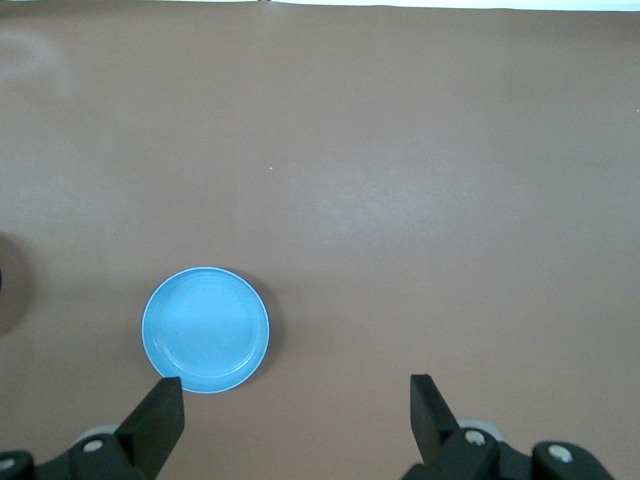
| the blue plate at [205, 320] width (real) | 7.7 inches |
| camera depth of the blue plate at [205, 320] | 24.1 inches |
